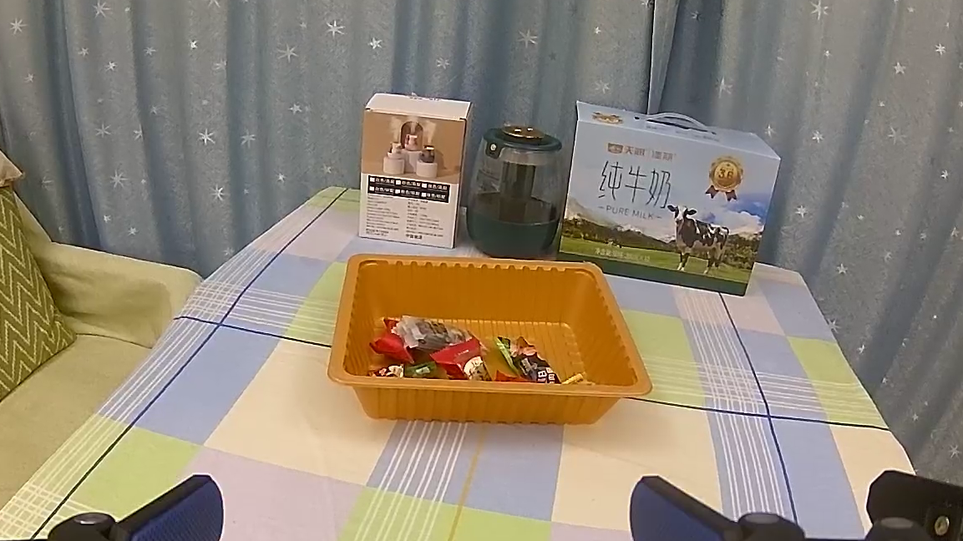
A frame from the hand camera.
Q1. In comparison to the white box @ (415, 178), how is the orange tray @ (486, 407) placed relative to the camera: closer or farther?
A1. closer

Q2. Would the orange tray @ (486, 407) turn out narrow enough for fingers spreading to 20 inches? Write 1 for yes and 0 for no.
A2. 1

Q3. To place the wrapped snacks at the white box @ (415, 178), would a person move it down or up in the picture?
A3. up

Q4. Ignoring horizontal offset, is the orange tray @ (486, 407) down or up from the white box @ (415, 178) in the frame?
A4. down

